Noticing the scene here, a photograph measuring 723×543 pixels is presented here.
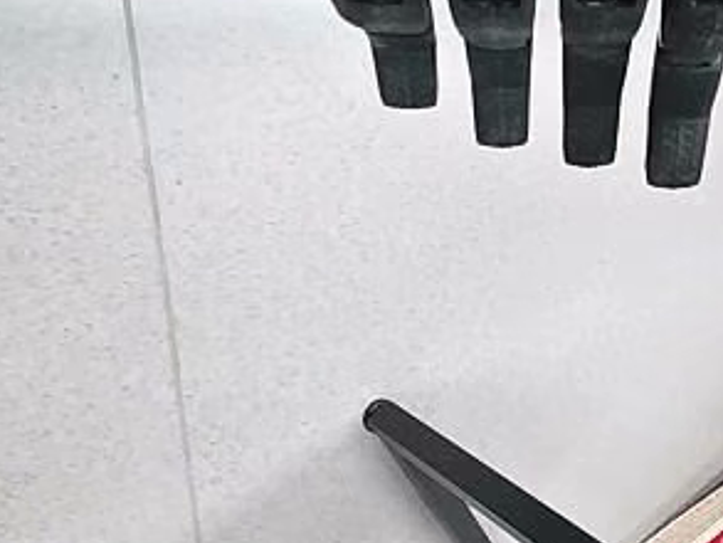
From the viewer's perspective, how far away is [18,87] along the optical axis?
544 millimetres

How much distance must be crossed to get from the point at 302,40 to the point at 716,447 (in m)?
0.97

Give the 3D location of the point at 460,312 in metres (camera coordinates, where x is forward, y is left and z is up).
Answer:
(0.800, -0.105, -0.043)

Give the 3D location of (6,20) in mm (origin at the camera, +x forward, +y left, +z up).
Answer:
(531, 219, 161)

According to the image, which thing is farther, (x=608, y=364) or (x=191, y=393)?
(x=608, y=364)

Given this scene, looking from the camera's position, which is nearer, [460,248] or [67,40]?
[67,40]

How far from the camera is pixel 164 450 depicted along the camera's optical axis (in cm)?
66.4

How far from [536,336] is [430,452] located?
243 mm

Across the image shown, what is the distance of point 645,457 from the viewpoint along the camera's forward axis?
3.495ft

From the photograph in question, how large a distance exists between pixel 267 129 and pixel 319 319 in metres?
0.18

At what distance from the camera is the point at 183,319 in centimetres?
64.1

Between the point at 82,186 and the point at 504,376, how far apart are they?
0.49 metres

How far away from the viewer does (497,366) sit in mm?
851

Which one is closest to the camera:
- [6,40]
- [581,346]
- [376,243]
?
[6,40]

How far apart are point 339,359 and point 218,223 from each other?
0.18m

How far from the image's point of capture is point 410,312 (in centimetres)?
76.6

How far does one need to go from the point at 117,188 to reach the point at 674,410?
2.803 feet

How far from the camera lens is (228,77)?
0.61 metres

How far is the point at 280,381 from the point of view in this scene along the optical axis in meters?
0.70

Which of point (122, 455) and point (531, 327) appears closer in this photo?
point (122, 455)

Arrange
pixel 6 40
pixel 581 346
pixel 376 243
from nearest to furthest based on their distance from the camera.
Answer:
pixel 6 40, pixel 376 243, pixel 581 346

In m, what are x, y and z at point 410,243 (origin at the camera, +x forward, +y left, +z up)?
(0.744, -0.049, 0.029)

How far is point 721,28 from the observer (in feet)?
0.36
